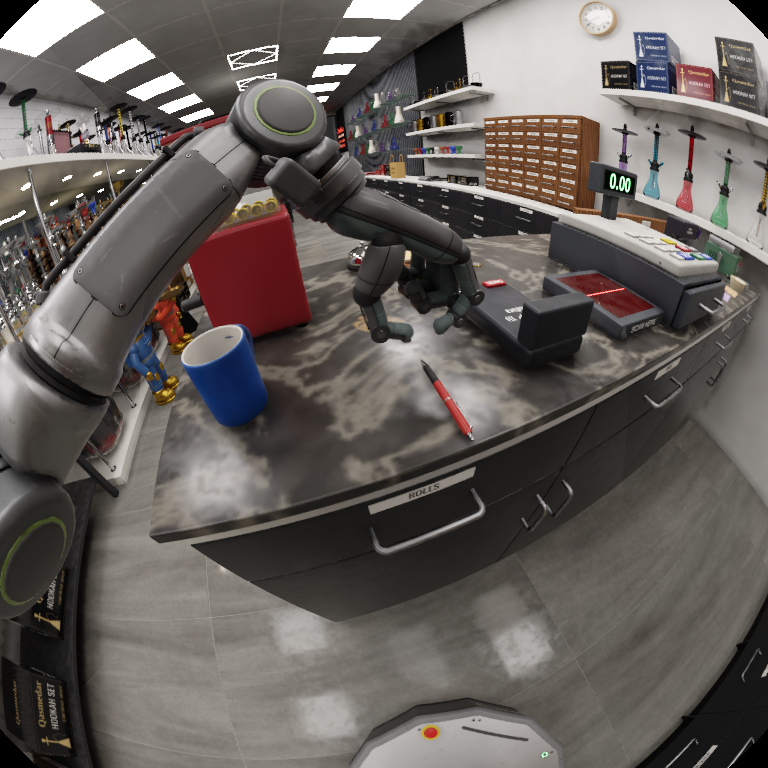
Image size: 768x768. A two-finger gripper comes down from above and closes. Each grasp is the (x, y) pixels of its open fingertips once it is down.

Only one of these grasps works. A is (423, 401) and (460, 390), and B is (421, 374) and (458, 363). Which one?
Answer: A

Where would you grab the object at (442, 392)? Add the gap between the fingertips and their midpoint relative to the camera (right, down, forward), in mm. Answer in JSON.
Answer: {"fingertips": [[431, 401], [456, 393]], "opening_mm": 31, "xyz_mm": [67, 15, 344]}

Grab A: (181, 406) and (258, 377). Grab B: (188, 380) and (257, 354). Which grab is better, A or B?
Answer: B

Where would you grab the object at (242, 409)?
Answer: [[188, 383], [255, 348]]

